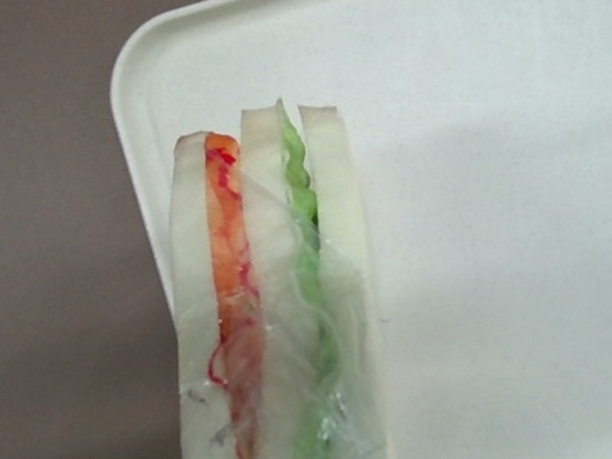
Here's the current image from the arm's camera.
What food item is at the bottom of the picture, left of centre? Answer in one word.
Sandwich
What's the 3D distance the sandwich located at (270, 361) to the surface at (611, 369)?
0.19 m
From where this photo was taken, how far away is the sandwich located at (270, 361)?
0.12 m
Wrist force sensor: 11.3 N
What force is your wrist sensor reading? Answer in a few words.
11.3 N
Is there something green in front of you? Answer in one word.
Yes
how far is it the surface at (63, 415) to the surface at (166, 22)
0.18 m
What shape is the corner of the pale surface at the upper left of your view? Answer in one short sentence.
The corner is rounded.
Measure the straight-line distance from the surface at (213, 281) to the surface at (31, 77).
0.19 m
